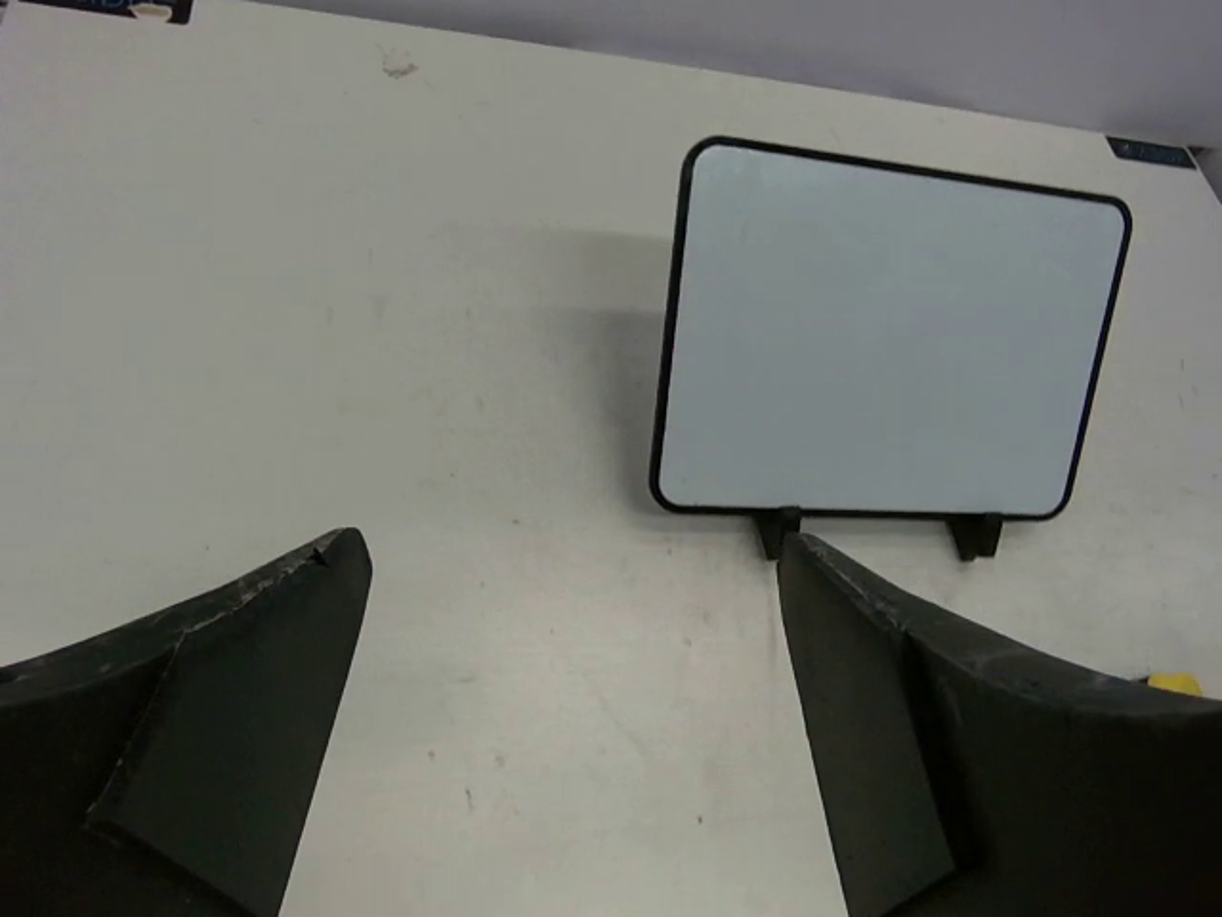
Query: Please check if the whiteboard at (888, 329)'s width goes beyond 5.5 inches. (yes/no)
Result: Yes
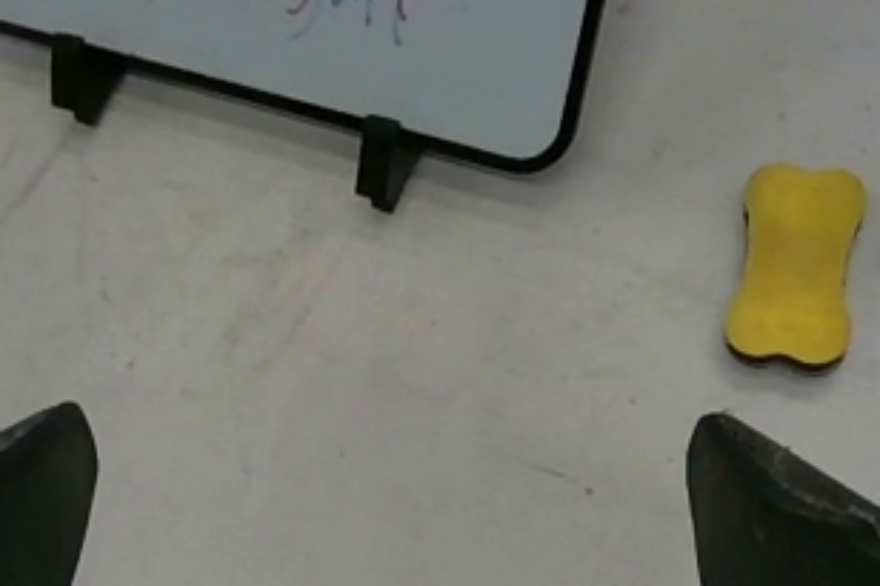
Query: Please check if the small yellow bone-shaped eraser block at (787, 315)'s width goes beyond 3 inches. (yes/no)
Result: No
